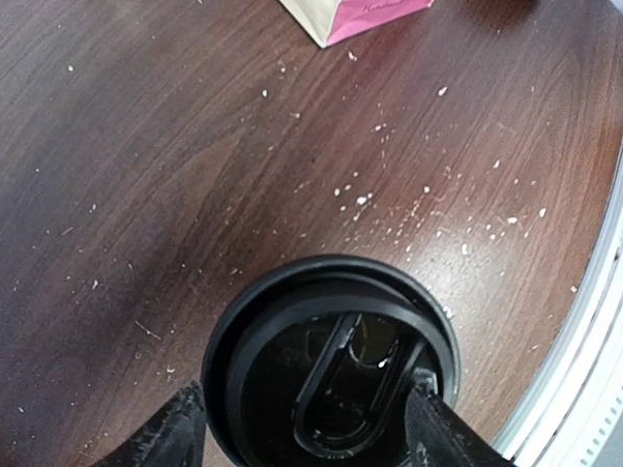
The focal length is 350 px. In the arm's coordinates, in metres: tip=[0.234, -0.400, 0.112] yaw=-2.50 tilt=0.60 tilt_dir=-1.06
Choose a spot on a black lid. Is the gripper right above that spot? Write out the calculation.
Black lid: pixel (318, 352)
Going straight down, the gripper lands at: (304, 406)
Offset right in the picture ≈ 0.004 m
Offset up in the picture ≈ 0.017 m
Picture right, in the arm's axes = (cos(yaw), sin(yaw)) = (cos(-2.50), sin(-2.50)) = (-0.801, -0.598)
Picture up, in the arm's axes = (-sin(yaw), cos(yaw)) = (0.598, -0.801)
Move = offset right × picture right + offset up × picture up = 0.004 × (-0.801, -0.598) + 0.017 × (0.598, -0.801) = (0.007, -0.016) m
Target = tip + move = (0.234, -0.400) + (0.007, -0.016) = (0.241, -0.416) m
Length of the move = √(0.007² + (-0.016)²) = 0.017 m
Lined up (within 0.02 m)? 0.017 < 0.02, so yes
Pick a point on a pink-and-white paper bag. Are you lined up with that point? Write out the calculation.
Pink-and-white paper bag: pixel (336, 5)
Going straight down, the gripper lands at: (304, 406)
Offset right in the picture ≈ 0.023 m
Offset up in the picture ≈ 0.191 m
Picture right, in the arm's axes = (cos(yaw), sin(yaw)) = (cos(-2.50), sin(-2.50)) = (-0.801, -0.598)
Picture up, in the arm's axes = (-sin(yaw), cos(yaw)) = (0.598, -0.801)
Move = offset right × picture right + offset up × picture up = 0.023 × (-0.801, -0.598) + 0.191 × (0.598, -0.801) = (0.096, -0.167) m
Target = tip + move = (0.234, -0.400) + (0.096, -0.167) = (0.330, -0.567) m
Length of the move = √(0.096² + (-0.167)²) = 0.193 m
Lined up (within 0.02 m)? 0.193 ≥ 0.02, so no
